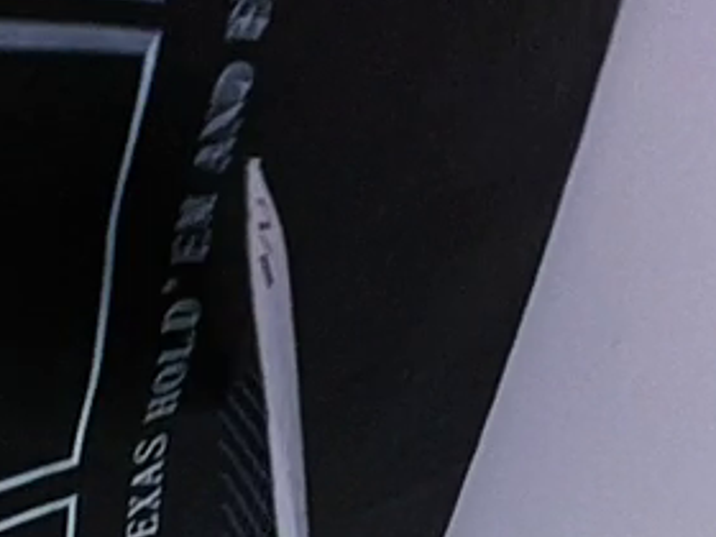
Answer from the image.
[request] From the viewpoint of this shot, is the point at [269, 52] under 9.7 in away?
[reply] yes
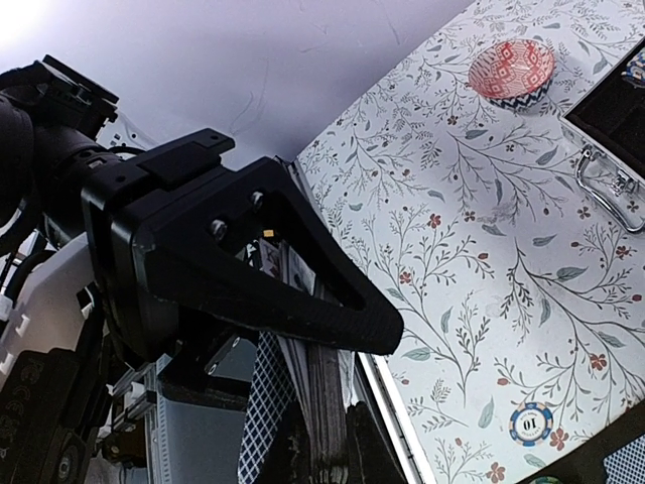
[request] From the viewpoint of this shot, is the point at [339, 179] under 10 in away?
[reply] no
